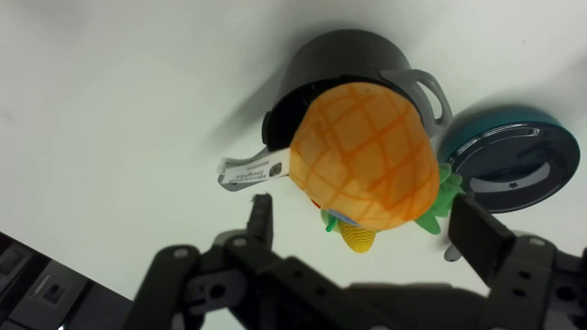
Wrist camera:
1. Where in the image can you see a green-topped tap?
green-topped tap not visible
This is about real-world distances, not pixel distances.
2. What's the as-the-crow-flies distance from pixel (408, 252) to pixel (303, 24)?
33.9 cm
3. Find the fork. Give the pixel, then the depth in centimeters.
no fork visible
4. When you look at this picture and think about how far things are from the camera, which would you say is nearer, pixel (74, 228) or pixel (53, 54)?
pixel (53, 54)
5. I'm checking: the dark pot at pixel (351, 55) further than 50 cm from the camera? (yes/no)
no
